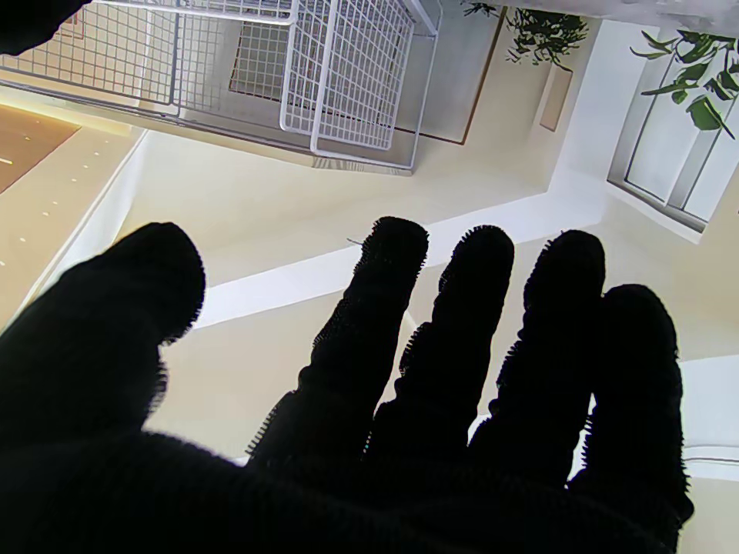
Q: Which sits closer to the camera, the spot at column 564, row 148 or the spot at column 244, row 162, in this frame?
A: spot at column 564, row 148
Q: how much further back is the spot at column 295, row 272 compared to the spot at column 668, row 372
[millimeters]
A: 481
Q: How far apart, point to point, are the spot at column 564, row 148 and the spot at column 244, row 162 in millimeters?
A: 416
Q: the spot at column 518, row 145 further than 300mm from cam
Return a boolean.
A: True
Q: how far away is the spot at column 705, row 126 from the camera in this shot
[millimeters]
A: 438
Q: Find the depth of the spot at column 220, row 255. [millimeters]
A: 616
